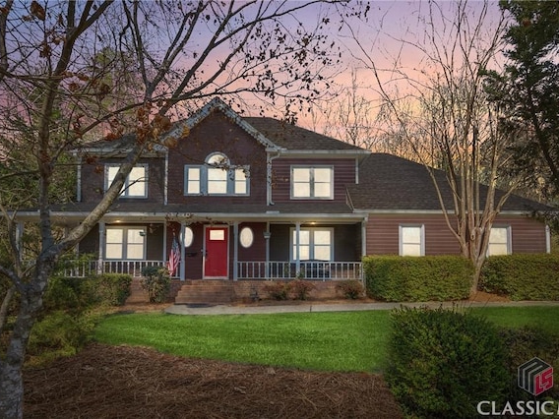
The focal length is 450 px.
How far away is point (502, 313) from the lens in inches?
499

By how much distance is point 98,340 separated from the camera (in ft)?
28.5

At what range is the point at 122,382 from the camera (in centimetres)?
587

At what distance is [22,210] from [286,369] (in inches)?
604

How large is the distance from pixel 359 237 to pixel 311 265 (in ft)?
9.24

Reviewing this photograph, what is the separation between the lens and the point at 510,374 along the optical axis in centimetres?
508

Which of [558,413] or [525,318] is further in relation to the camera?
[525,318]

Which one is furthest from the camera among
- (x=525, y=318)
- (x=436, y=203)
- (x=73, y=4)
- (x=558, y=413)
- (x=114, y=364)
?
(x=436, y=203)

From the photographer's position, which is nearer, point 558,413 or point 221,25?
point 558,413

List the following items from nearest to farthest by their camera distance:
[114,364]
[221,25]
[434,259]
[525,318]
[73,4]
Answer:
[73,4] < [221,25] < [114,364] < [525,318] < [434,259]

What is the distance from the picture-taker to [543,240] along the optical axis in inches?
782

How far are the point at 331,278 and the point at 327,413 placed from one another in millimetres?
13664

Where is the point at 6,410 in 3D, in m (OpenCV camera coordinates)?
(-2.29, 1.69, 3.83)

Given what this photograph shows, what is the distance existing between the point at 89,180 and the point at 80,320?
45.0ft

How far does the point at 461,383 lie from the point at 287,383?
2.21 meters

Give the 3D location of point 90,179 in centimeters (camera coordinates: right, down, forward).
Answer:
(-851, -135, 2052)

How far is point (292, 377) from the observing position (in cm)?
613

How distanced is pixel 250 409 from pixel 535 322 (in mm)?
9414

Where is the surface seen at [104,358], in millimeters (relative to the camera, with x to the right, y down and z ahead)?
(-2705, 2310, 7065)

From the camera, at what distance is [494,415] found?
4.67 m

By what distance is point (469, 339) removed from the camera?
458 centimetres

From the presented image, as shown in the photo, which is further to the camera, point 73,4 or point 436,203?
point 436,203

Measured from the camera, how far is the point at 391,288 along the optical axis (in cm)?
1561
